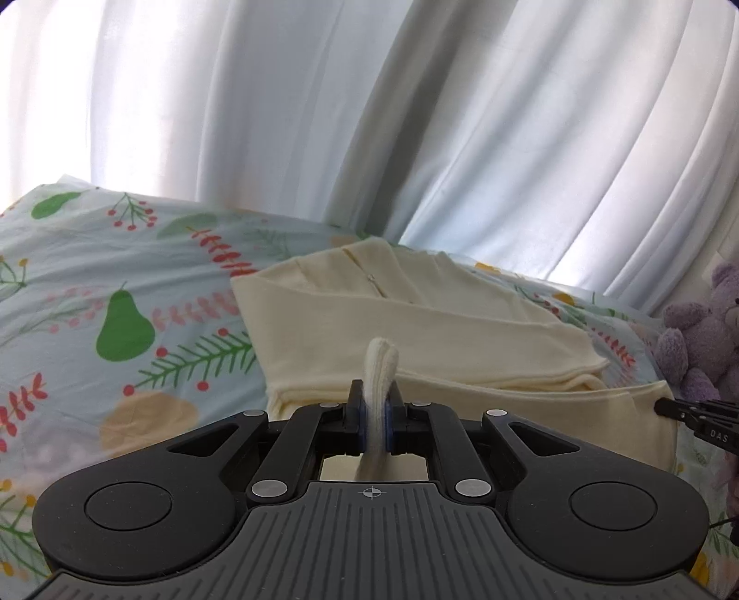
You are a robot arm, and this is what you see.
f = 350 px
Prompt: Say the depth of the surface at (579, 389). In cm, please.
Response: 36.6 centimeters

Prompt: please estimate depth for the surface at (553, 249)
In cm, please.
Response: 60.4 centimeters

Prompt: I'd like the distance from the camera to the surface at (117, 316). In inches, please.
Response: 10.0 inches

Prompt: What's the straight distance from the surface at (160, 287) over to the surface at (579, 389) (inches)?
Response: 19.2 inches

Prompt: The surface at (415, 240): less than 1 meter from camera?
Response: Yes

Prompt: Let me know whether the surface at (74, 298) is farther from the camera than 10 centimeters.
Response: Yes

